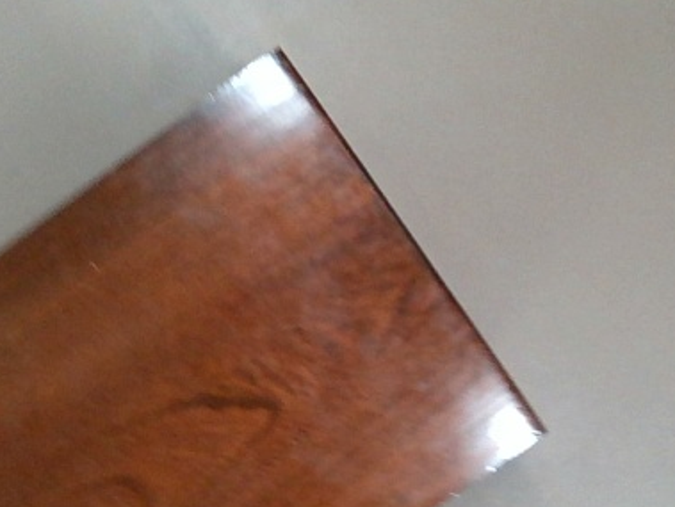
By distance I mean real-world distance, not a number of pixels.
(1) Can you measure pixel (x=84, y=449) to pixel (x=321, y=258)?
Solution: approx. 169mm
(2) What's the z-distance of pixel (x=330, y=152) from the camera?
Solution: approx. 381mm
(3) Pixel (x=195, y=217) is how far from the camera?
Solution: approx. 380mm
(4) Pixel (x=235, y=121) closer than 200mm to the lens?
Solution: nope
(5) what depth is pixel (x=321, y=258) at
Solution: approx. 379mm
